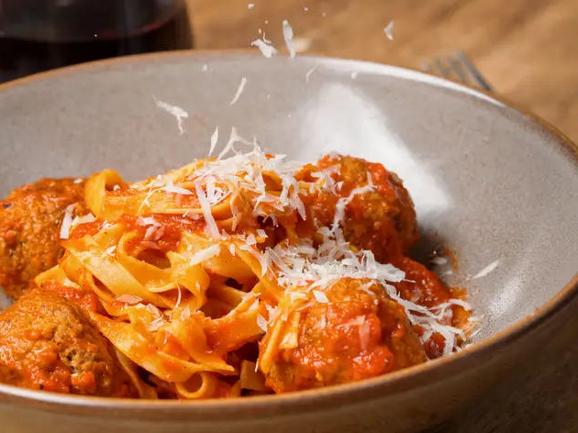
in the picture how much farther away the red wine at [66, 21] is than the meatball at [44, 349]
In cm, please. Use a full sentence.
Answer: With the meatball at [44, 349] set to zero depth, the red wine at [66, 21] sits at 14.3 cm.
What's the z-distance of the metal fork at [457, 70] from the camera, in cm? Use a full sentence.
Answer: In camera coordinates, the metal fork at [457, 70] has a depth of 68.8 cm.
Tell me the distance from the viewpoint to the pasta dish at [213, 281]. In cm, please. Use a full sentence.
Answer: The pasta dish at [213, 281] lies at roughly 52.9 cm from the camera.
